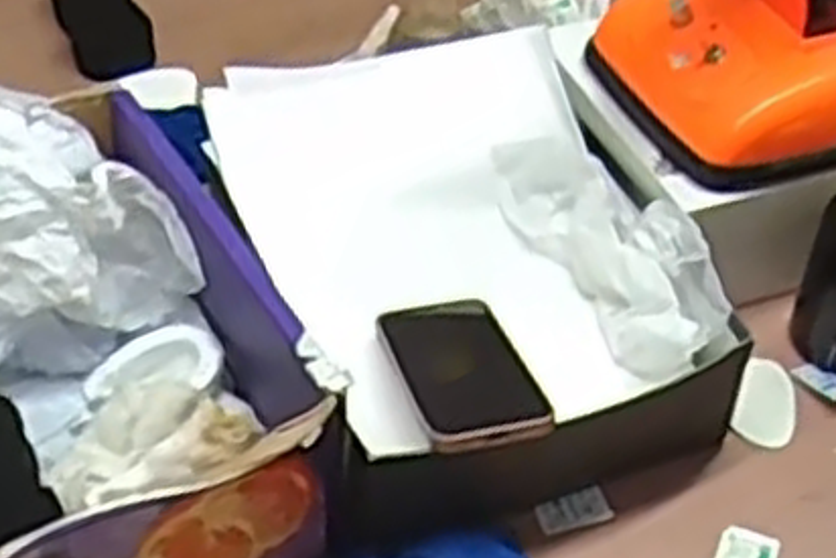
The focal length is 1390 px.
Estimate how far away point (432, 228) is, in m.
0.86
